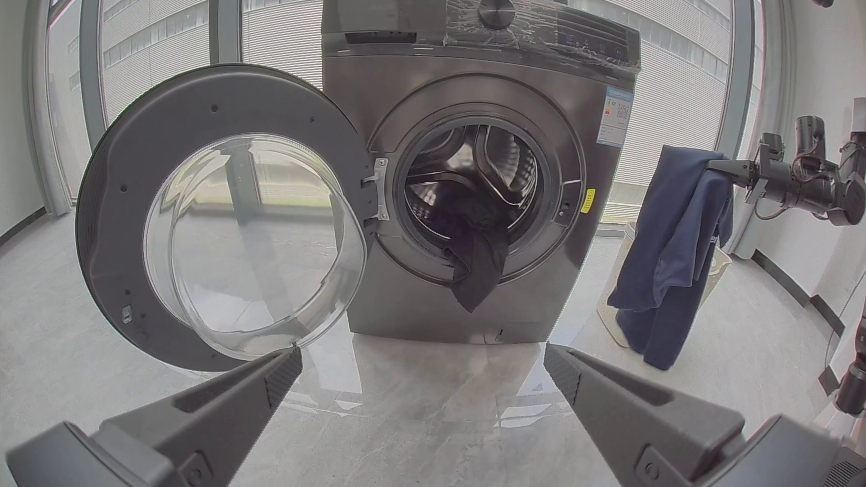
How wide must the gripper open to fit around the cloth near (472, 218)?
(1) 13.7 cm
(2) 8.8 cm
1
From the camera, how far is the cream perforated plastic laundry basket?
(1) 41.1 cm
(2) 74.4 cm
2
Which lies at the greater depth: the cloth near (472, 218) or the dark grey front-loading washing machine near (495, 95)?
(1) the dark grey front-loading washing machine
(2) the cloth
2
